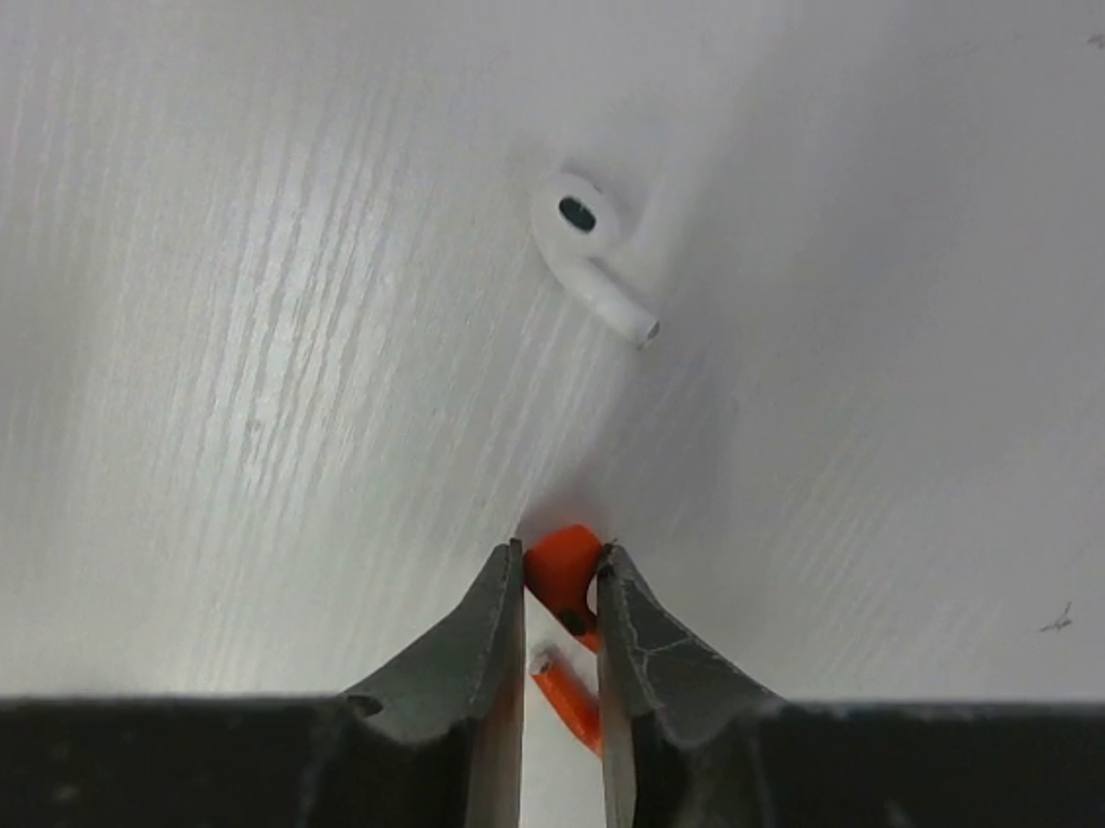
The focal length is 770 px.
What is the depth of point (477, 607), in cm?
10.8
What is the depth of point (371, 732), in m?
0.040
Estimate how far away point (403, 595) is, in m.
0.159
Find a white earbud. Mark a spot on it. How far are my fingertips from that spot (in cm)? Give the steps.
Where the fingertips would meet: at (563, 560), depth: about 14.9 cm
White earbud: at (576, 220), depth: about 11.9 cm
Ahead = object depth - fingertip depth = 11.9 - 14.9 = -3.0 cm
Right of the fingertips: about 0.2 cm
Down from the fingertips: about -5.6 cm
Total distance = sqrt(ahead^2 + right^2 + down^2) = sqrt((-3.0)^2 + 0.2^2 + (-5.6)^2) = 6.4 cm
